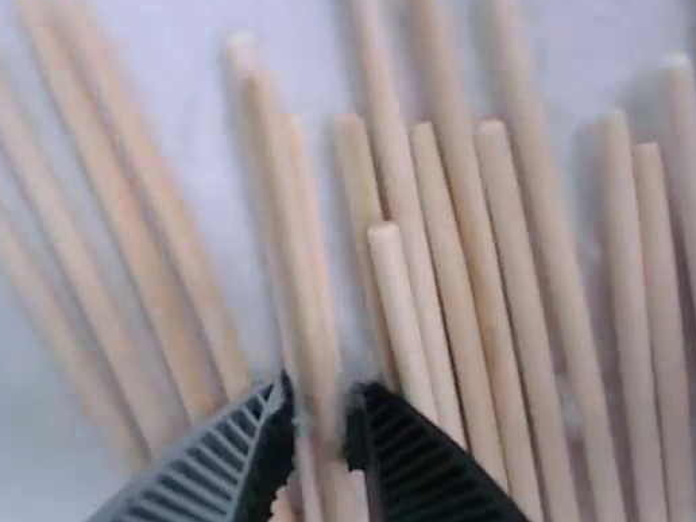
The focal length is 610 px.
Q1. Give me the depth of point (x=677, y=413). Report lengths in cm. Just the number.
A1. 11.7

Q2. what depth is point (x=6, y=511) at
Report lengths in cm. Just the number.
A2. 12.7

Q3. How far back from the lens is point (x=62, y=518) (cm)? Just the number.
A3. 12.8

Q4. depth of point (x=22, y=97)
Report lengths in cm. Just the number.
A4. 10.7

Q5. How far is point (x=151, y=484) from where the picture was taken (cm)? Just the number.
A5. 9.1

